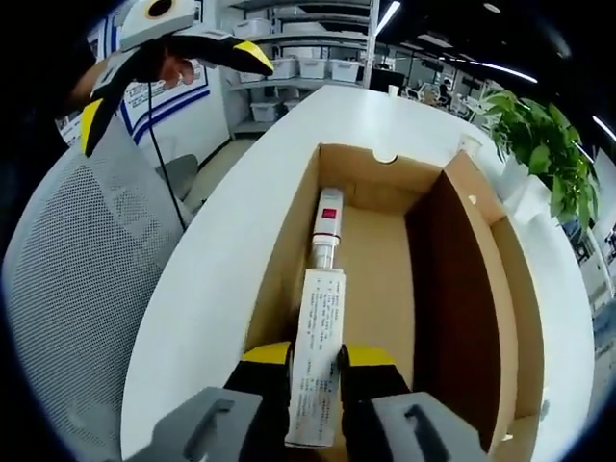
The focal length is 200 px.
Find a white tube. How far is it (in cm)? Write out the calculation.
Pixel: (328, 214)
Endpoints: (314, 227), (339, 229)
Apparent size = √((339 − 314)² + (229 − 227)²) = 25 px
Physical size ≈ 2.6 cm
Depth = focal length × physical size ÷ apparent size = 200 × 2.6 ÷ 25 = 20.8 cm
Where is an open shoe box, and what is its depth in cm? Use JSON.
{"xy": [452, 289], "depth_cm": 15.0}
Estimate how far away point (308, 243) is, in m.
0.23
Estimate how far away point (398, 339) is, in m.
0.17
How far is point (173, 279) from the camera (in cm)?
19.4
